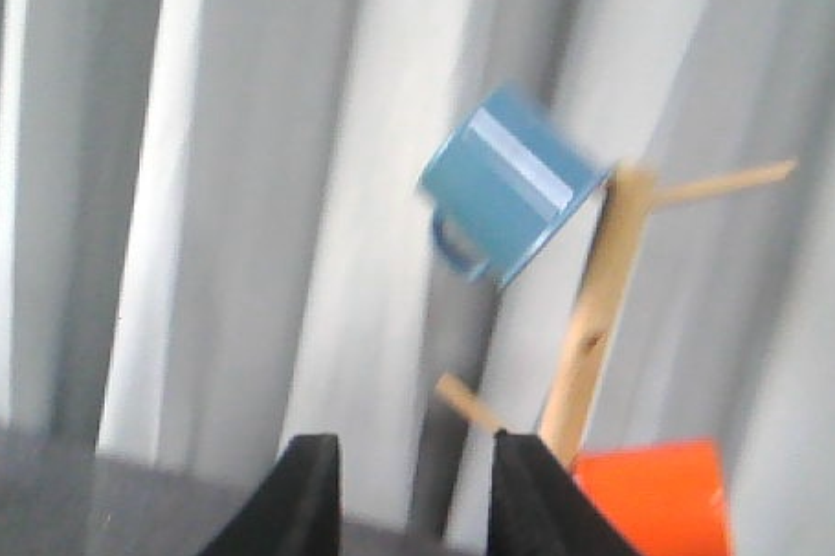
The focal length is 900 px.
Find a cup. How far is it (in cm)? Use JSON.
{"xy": [505, 182], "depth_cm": 42.3}
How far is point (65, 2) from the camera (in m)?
0.600
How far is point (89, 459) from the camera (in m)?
0.655
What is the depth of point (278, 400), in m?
0.669
